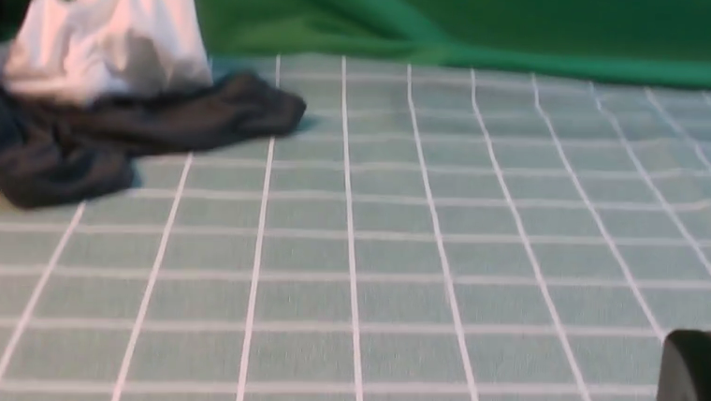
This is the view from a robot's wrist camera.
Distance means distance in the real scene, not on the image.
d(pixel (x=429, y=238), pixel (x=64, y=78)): 9.2in
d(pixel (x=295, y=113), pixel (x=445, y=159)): 4.0in
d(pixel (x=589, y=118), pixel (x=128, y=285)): 13.9in
